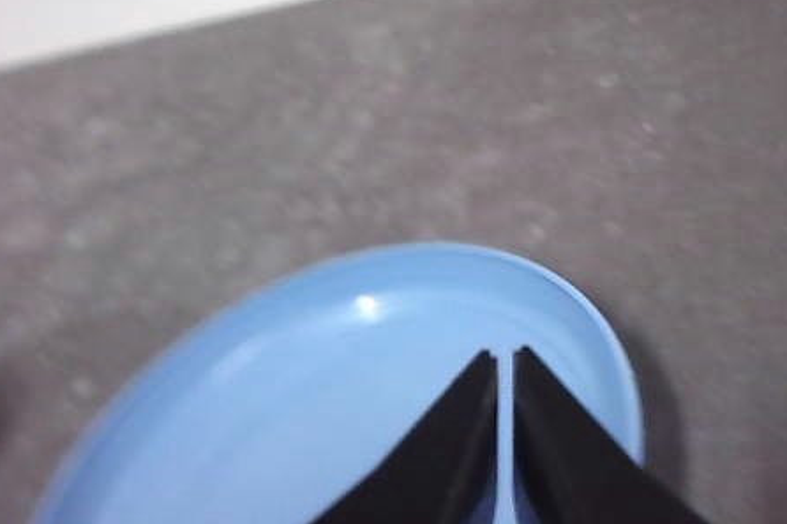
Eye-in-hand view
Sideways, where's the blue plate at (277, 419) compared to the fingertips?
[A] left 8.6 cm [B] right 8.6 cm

[A]

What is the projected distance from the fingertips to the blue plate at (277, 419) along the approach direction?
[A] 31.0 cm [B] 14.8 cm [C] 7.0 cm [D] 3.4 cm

[B]

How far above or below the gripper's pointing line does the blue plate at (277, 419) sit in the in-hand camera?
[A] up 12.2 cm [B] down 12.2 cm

[B]

